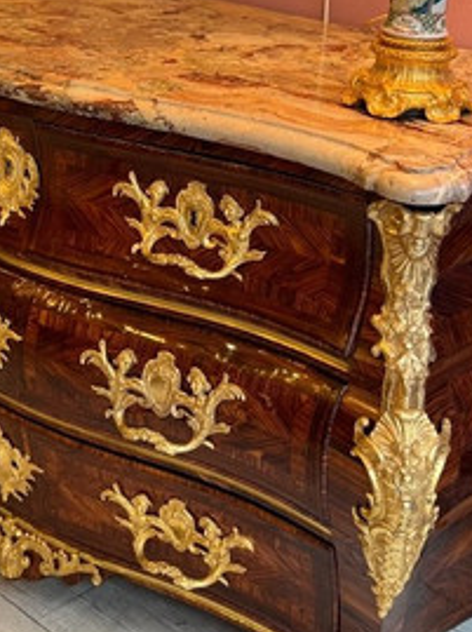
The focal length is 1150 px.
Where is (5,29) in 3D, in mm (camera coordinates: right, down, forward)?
(-366, -454, 1779)

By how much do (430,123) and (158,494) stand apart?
0.68 metres

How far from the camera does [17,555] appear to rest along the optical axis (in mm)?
1950

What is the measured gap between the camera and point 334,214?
1.37 meters

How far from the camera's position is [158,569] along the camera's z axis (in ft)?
5.74

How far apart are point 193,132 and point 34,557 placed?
0.88m

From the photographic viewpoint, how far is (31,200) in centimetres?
168

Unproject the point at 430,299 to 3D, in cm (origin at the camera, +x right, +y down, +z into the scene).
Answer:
(23, -2, 136)

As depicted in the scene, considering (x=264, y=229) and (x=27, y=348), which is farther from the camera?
(x=27, y=348)

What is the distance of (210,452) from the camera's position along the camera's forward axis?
1.59 metres

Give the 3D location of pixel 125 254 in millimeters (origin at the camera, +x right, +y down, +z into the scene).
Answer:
(-153, -86, 1592)

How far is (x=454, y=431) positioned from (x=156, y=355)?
408 mm

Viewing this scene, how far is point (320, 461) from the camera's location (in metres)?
1.46

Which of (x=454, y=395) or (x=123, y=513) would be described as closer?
(x=454, y=395)

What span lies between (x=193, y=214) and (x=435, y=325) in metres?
0.34

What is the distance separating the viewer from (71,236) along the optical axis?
5.39ft

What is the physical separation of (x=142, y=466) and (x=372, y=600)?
385 millimetres

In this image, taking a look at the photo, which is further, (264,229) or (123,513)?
(123,513)

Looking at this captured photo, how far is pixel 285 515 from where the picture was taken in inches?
61.4

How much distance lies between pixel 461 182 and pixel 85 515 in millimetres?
878

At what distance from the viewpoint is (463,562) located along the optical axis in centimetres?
160
